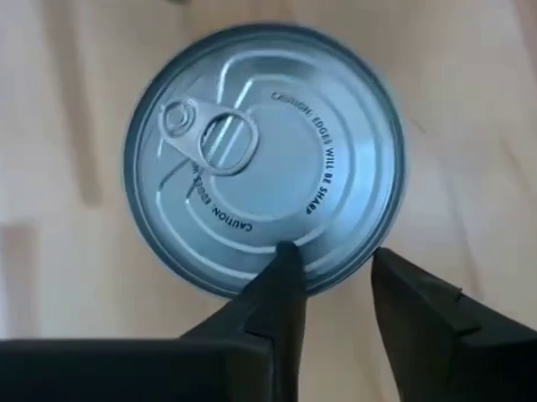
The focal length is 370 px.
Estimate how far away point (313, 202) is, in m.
0.117
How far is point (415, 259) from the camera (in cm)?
13.3
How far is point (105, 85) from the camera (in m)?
0.146
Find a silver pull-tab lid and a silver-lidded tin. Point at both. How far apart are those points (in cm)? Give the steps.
Silver pull-tab lid: pixel (190, 114), depth ≈ 11.7 cm
Silver-lidded tin: pixel (264, 167), depth ≈ 11.8 cm
Difference in the image plane ≈ 2.9 cm
Depth difference = 11.8 − 11.7 = 0.1 cm
Distance = √(difference in the image plane² + depth difference²) = √(2.9² + 0.1²) = 2.9 cm
